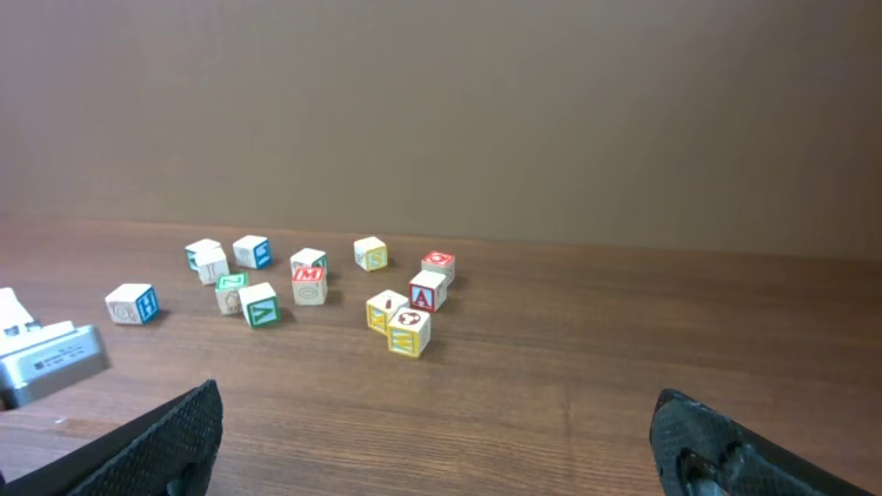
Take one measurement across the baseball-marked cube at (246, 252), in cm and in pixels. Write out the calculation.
True size ~ 4.3 cm
Edges: (233, 252), (270, 252)
Apparent size = 270 - 233 = 37 px
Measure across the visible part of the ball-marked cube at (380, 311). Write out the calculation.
True size ~ 4.1 cm
Edges: (370, 327), (394, 292)
Apparent size = sqrt((394 - 370)**2 + (327 - 292)**2) = 42 px
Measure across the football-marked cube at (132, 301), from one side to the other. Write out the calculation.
True size ~ 3.8 cm
Edges: (132, 284), (132, 323)
Apparent size = 323 - 284 = 39 px
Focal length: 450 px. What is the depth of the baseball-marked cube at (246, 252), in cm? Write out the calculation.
Depth = focal length * true size / apparent size = 450 * 4.3 / 37 = 52.3 cm
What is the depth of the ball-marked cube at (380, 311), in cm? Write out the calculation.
Depth = focal length * true size / apparent size = 450 * 4.1 / 42 = 43.9 cm
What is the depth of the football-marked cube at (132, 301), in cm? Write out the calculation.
Depth = focal length * true size / apparent size = 450 * 3.8 / 39 = 43.8 cm
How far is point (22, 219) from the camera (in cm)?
70.1
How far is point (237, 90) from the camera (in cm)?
59.2
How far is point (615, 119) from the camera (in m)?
0.55
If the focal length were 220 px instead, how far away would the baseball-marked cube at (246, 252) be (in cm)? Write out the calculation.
Depth = focal length * true size / apparent size = 220 * 4.3 / 37 = 25.6 cm
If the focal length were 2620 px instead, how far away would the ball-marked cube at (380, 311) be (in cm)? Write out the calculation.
Depth = focal length * true size / apparent size = 2620 * 4.1 / 42 = 255.8 cm
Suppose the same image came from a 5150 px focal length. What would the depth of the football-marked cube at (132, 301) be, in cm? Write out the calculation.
Depth = focal length * true size / apparent size = 5150 * 3.8 / 39 = 501.8 cm
